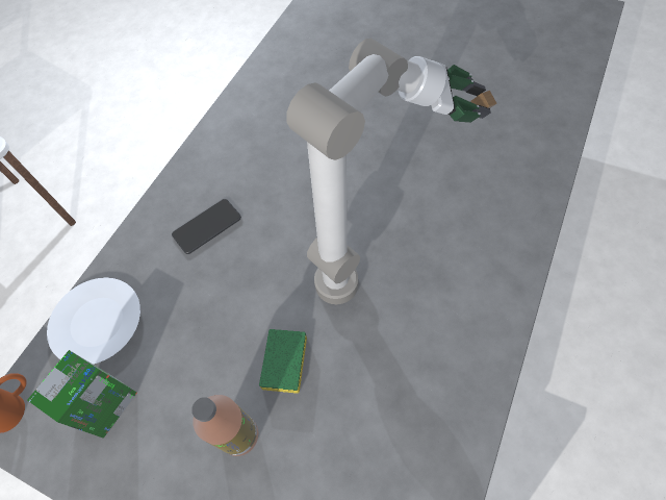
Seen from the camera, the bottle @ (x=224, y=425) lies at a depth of 0.70m.
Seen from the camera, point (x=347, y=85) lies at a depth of 0.64m.
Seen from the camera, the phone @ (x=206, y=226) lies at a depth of 1.06m.
